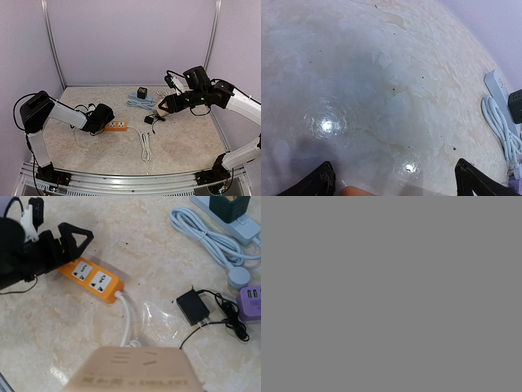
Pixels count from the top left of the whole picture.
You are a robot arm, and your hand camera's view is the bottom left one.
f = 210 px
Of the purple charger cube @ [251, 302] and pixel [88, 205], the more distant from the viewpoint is pixel [88, 205].
